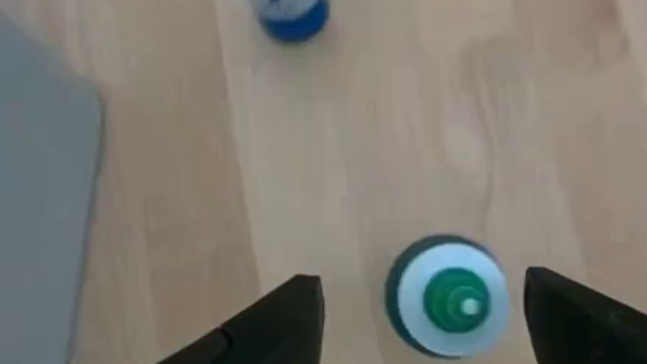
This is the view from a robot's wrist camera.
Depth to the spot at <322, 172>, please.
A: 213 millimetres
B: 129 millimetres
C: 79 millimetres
A
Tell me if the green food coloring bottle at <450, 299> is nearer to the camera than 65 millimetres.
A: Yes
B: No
B
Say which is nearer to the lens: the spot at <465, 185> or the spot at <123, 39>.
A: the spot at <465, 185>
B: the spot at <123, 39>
A
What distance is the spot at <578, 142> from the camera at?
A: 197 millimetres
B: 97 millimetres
A
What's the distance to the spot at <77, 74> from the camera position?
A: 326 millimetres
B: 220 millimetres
B
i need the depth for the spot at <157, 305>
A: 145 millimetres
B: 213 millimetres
B
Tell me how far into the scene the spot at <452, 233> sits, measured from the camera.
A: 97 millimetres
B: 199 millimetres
B
